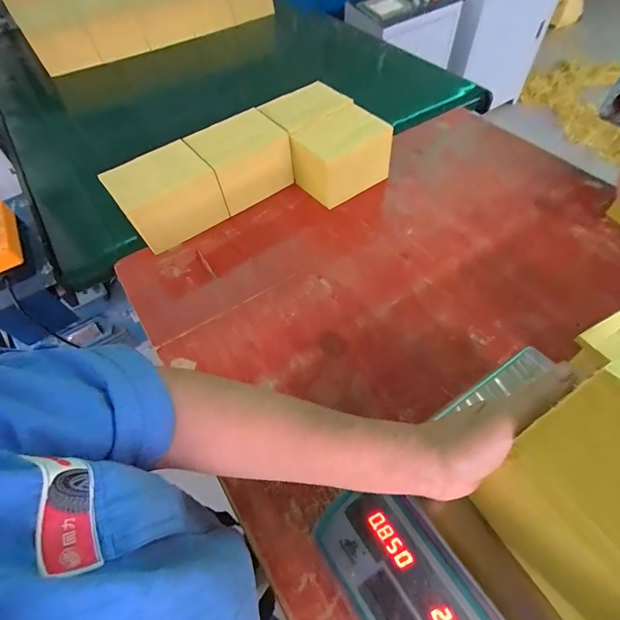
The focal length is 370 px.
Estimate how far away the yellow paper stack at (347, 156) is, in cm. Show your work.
Opposite edges: (295, 180), (393, 129)
Actual size ≈ 22.0 cm
Apparent size = sqrt((393 - 295)^2 + (180 - 129)^2) = 110 px
Depth = focal length * actual size / apparent size = 370 * 22.0 / 110 = 74.0 cm
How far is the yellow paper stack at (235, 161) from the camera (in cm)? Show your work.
Opposite edges: (214, 173), (287, 133)
Actual size ≈ 16.3 cm
Apparent size = sqrt((287 - 214)^2 + (173 - 133)^2) = 83 px
Depth = focal length * actual size / apparent size = 370 * 16.3 / 83 = 72.7 cm
